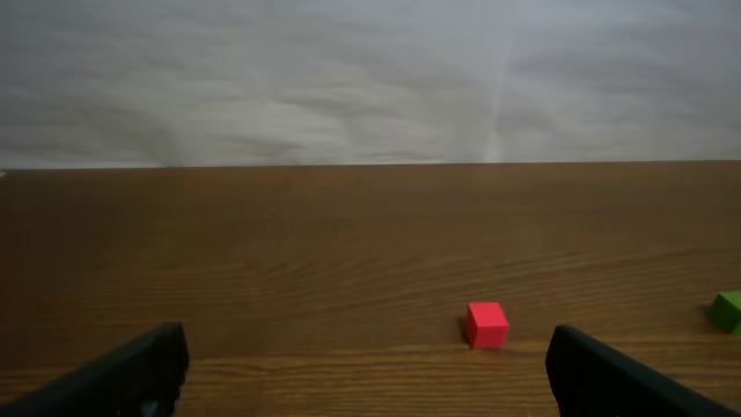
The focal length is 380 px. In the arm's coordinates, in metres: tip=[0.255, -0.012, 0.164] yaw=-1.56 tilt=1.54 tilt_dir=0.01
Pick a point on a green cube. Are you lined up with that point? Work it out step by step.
Green cube: pixel (721, 317)
Spot straight below the gripper: below the image
Gap right in the image ≈ 0.313 m
Gap up in the image ≈ 0.199 m
Image right, in the arm's axes = (cos(yaw), sin(yaw)) = (cos(-1.56), sin(-1.56)) = (0.011, -1.000)
Image up, in the arm's axes = (-sin(yaw), cos(yaw)) = (1.000, 0.011)
Move = gap right × image right + gap up × image up = 0.313 × (0.011, -1.000) + 0.199 × (1.000, 0.011) = (0.202, -0.311) m
New position = tip + move = (0.255, -0.012) + (0.202, -0.311) = (0.457, -0.323) m
Length of the move = √(0.202² + (-0.311)²) = 0.371 m
Lined up (within 0.02 m)? 0.371 ≥ 0.02, so no
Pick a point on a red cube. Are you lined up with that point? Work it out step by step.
Red cube: pixel (488, 326)
Spot straight below the gripper: below the image
Gap right in the image ≈ 0.094 m
Gap up in the image ≈ 0.158 m
Image right, in the arm's axes = (cos(yaw), sin(yaw)) = (cos(-1.56), sin(-1.56)) = (0.011, -1.000)
Image up, in the arm's axes = (-sin(yaw), cos(yaw)) = (1.000, 0.011)
Move = gap right × image right + gap up × image up = 0.094 × (0.011, -1.000) + 0.158 × (1.000, 0.011) = (0.159, -0.092) m
New position = tip + move = (0.255, -0.012) + (0.159, -0.092) = (0.414, -0.104) m
Length of the move = √(0.159² + (-0.092)²) = 0.184 m
Lined up (within 0.02 m)? 0.184 ≥ 0.02, so no
